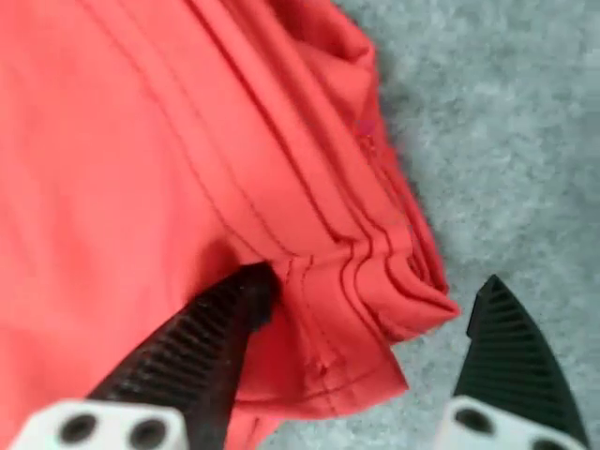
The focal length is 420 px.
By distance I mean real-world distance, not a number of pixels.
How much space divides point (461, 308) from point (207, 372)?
74mm

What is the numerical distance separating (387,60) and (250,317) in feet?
0.245

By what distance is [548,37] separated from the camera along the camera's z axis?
0.096m

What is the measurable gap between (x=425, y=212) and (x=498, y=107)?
31mm

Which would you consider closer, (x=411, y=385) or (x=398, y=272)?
(x=398, y=272)

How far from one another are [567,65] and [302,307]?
0.291 feet

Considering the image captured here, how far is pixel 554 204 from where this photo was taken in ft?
0.361

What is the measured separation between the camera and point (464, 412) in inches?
2.99

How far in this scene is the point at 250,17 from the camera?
0.321ft

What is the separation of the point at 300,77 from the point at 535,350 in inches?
3.13

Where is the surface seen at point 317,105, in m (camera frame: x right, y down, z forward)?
(0.005, -0.027, 0.102)

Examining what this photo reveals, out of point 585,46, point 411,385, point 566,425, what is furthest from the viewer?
point 411,385

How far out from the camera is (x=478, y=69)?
10.0 centimetres

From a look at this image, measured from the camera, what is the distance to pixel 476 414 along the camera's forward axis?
0.076 metres

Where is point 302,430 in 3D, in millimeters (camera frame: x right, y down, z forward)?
(2, 71, 144)

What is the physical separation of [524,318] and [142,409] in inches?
3.34

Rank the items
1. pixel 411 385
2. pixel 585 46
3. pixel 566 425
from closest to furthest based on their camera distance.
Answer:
pixel 566 425, pixel 585 46, pixel 411 385

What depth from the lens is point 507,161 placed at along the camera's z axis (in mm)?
107

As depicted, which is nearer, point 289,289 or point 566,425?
point 566,425

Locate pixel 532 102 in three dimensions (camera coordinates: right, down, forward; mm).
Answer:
(56, -28, 102)

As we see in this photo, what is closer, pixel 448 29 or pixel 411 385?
pixel 448 29

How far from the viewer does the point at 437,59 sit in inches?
3.93

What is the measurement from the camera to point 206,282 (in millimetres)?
126
